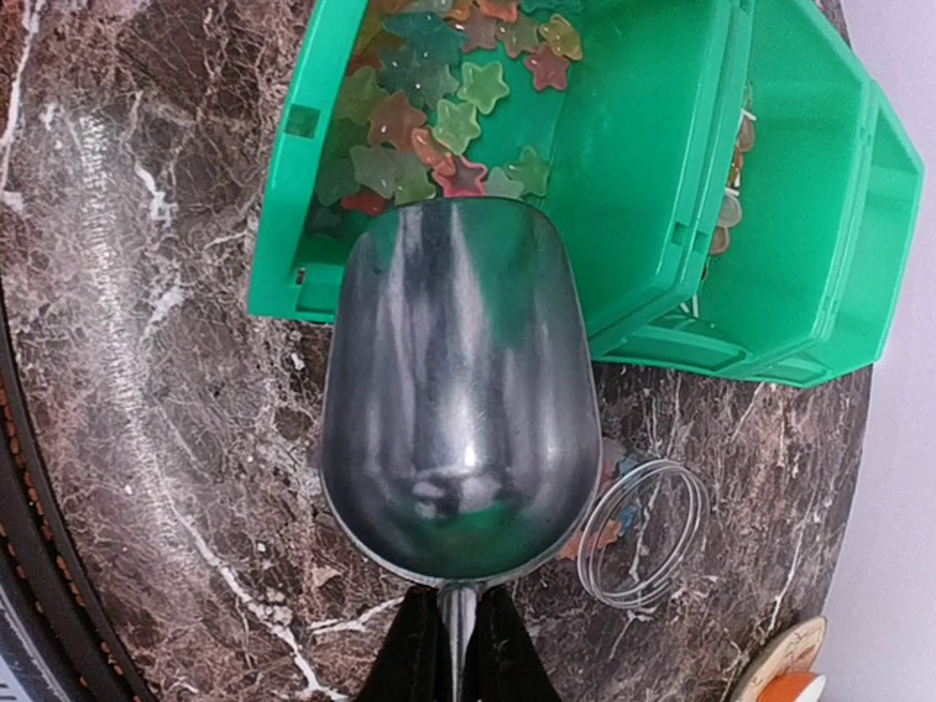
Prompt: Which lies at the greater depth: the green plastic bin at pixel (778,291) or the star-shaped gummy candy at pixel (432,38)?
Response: The green plastic bin

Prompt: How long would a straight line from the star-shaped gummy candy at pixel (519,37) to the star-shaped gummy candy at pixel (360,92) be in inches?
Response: 2.8 inches

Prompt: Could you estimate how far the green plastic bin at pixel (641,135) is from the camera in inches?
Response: 5.9 inches

